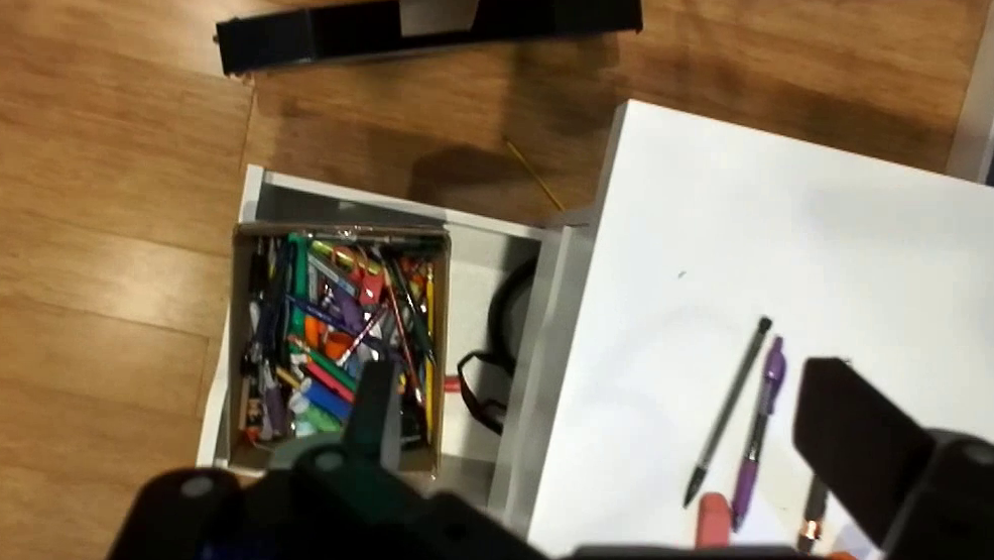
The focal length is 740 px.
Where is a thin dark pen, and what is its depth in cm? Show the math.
Position in the image: (727, 411)
Edge pixels: (684, 507), (767, 316)
Span in the image = √((767 − 684)² + (507 − 316)²) = 208 px
Actual span ≈ 14.7 cm
Distance = focal length × actual span ÷ span in the image = 740 × 14.7 ÷ 208 = 52.3 cm
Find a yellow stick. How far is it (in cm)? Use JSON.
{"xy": [533, 174], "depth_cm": 124.1}
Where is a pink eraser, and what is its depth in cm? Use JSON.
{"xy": [713, 520], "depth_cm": 52.3}
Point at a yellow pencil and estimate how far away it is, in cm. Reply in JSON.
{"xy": [429, 347], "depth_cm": 74.5}
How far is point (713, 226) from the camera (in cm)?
51.1
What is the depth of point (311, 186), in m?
0.76
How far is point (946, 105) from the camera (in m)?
1.27
